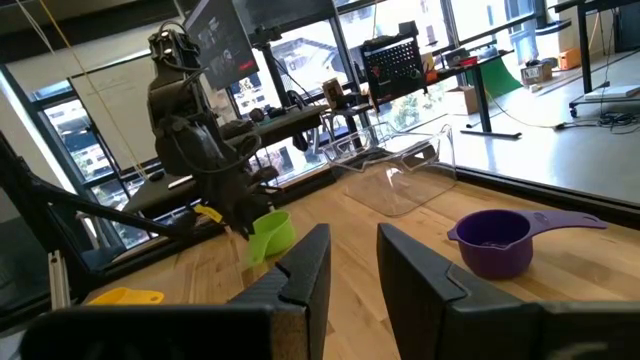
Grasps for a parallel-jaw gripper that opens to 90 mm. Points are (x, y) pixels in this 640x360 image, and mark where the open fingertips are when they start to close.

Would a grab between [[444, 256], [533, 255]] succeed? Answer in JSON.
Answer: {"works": false, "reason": "finger_hits_object"}

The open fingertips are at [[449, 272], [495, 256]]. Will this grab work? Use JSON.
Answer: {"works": true}

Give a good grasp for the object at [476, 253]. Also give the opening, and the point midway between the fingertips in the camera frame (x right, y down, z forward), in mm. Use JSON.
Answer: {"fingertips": [[452, 245], [527, 269]], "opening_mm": 88, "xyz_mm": [170, 81, 345]}

